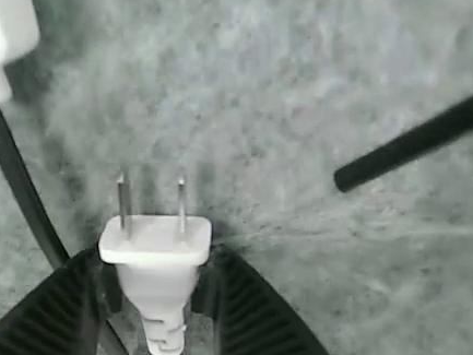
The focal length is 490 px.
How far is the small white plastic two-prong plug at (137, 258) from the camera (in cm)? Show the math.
Actual size ~ 2.2 cm
Endpoints: (99, 248), (197, 275)
Apparent size = sqrt((197 - 99)**2 + (275 - 248)**2) = 102 px
Depth = focal length * actual size / apparent size = 490 * 2.2 / 102 = 10.6 cm
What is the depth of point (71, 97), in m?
0.104
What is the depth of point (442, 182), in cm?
10.1
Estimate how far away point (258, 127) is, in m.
0.101
